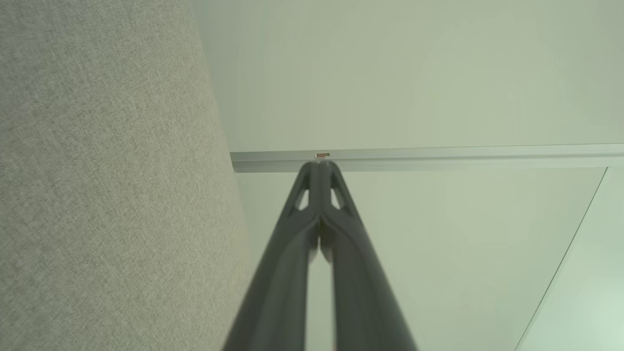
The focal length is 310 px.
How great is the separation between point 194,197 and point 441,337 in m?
1.155

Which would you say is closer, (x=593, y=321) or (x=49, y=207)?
(x=49, y=207)

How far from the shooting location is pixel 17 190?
0.463ft

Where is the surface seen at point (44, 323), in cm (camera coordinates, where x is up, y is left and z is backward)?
(-7.8, 14.0, -15.7)

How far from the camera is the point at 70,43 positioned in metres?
0.167

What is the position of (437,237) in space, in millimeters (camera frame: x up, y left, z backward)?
(-173, -358, -882)

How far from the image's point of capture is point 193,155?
1.045ft

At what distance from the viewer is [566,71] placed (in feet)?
1.967

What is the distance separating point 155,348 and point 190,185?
14.4 centimetres

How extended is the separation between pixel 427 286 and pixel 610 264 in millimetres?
527

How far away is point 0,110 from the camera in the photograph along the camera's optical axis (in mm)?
132

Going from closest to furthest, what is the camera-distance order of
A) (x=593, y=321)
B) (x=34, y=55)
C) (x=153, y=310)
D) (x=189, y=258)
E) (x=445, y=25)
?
(x=34, y=55)
(x=153, y=310)
(x=189, y=258)
(x=445, y=25)
(x=593, y=321)

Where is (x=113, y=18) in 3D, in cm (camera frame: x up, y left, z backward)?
(11.0, 13.9, -20.1)

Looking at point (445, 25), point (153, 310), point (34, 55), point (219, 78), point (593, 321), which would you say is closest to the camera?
point (34, 55)

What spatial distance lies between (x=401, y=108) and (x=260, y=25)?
359 mm

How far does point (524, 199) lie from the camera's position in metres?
0.791

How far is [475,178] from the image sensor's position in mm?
768

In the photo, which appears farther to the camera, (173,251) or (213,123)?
(213,123)

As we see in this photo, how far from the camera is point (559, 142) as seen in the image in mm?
692

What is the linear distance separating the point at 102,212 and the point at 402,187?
2.333 feet

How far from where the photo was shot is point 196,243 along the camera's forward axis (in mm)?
322

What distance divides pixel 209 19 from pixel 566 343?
5.044ft
